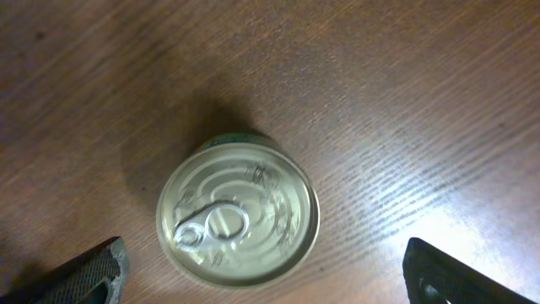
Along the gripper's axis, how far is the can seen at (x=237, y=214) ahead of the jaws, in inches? It's 1.3in.
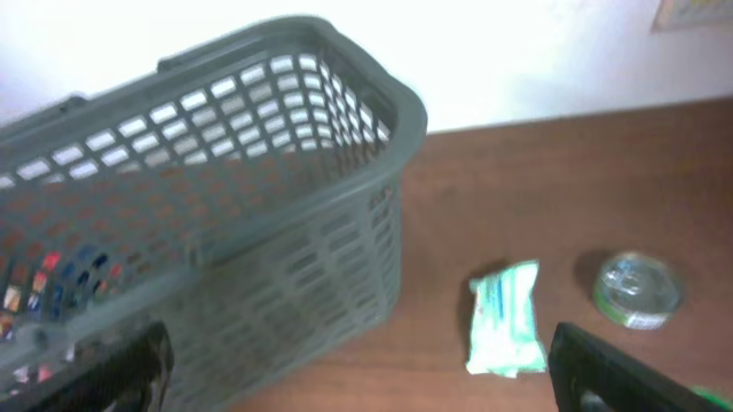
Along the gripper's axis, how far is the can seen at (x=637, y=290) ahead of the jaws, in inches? It's 9.7in.
